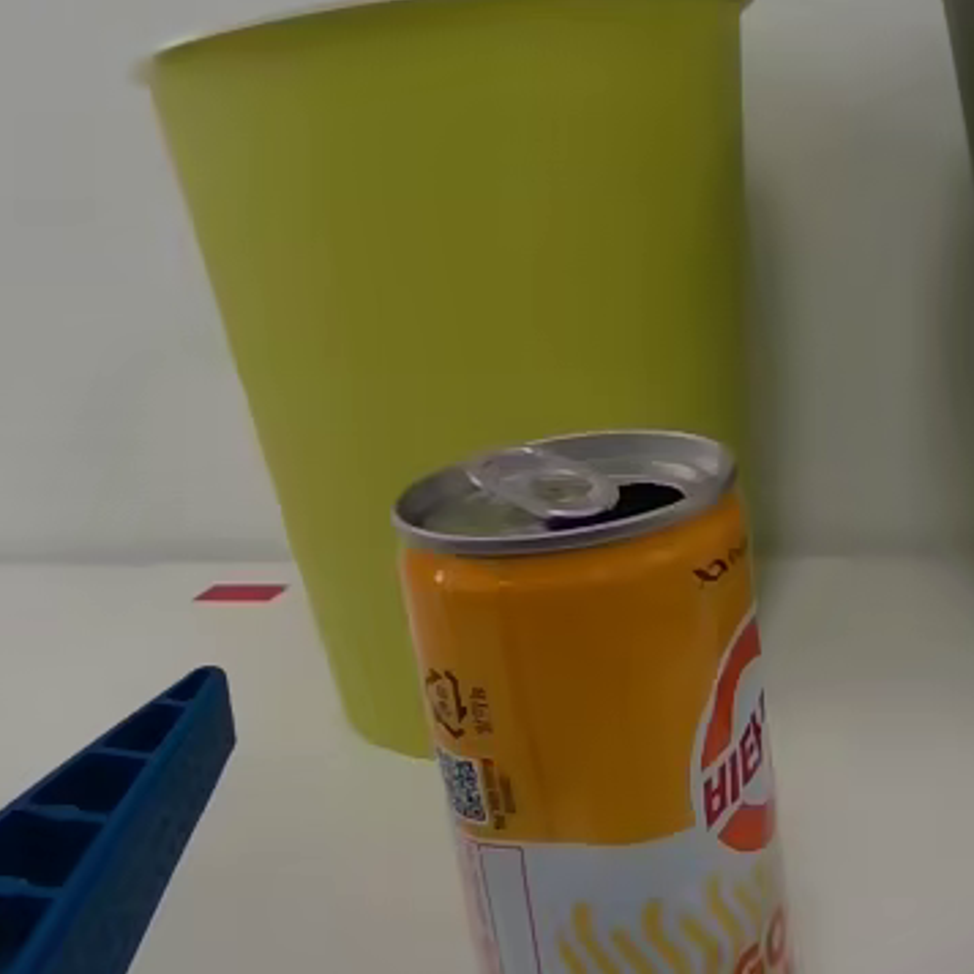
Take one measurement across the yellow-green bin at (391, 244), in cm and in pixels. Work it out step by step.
Physical span ≈ 16.5 cm
Edge pixels: (252, 412), (743, 262)
Span in pixels = sqrt((743 - 252)^2 + (412 - 262)^2) = 513 px
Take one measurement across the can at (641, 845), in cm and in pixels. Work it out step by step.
Physical span ≈ 4.8 cm
Edge pixels: (461, 867), (776, 829)
Span in pixels = sqrt((776 - 461)^2 + (867 - 829)^2) = 317 px
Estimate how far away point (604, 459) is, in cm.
17.3
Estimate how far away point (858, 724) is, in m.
0.335
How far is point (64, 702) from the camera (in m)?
0.424
